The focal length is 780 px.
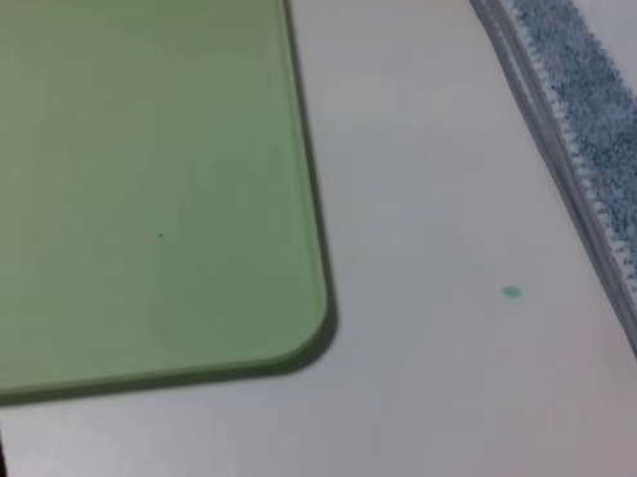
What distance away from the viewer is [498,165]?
1.504 ft

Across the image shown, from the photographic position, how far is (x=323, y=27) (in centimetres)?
52.4

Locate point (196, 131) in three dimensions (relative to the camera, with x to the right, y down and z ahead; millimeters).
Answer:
(-74, -64, 470)

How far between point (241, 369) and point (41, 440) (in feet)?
0.323

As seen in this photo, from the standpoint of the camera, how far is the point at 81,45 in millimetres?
511

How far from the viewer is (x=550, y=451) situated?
36.3cm

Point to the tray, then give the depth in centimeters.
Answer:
[95,154], 45.9 centimeters

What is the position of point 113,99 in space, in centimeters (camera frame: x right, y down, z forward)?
(-12.7, -8.7, 48.5)

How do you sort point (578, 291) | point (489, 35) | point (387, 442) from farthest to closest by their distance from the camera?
point (489, 35), point (578, 291), point (387, 442)

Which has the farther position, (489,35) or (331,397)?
(489,35)

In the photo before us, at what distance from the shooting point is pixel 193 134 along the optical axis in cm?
46.8

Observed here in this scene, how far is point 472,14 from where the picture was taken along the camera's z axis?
0.531 metres

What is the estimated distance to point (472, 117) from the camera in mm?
479

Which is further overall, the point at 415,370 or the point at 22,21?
the point at 22,21

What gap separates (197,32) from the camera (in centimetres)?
51.8

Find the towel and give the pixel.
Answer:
(610, 130)

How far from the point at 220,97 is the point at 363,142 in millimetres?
95

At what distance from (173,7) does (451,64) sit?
191 mm

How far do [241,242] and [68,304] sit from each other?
0.314 feet
